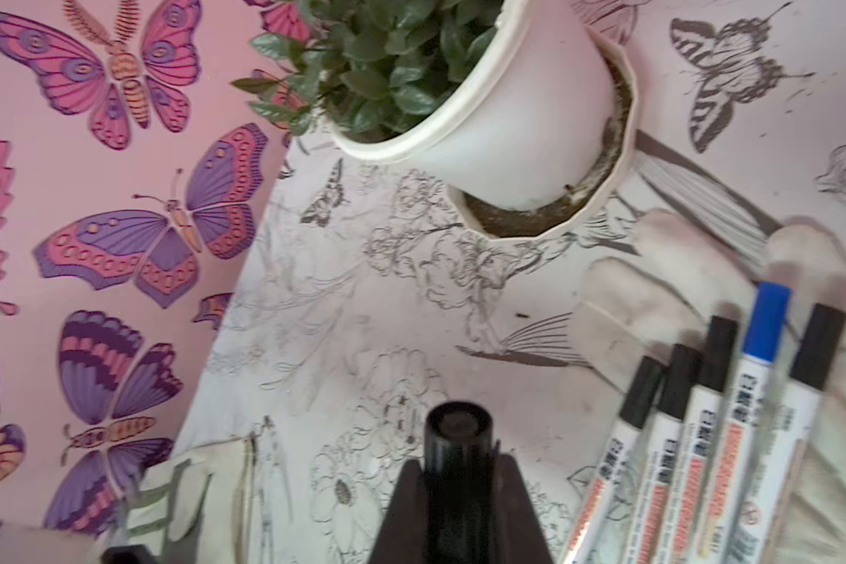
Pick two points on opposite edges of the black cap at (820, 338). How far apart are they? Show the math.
True size ≈ 3.3 cm
Endpoints: (805, 383), (831, 307)
Apparent size = √((831 − 805)² + (383 − 307)²) = 80 px
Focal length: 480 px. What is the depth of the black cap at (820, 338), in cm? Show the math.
Depth = focal length × true size ÷ apparent size = 480 × 3.3 ÷ 80 = 19.8 cm
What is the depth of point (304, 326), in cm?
50.7
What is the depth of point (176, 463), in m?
0.58
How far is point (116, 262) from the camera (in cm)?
60.5
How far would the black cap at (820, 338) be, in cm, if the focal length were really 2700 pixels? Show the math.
Depth = focal length × true size ÷ apparent size = 2700 × 3.3 ÷ 80 = 111.4 cm
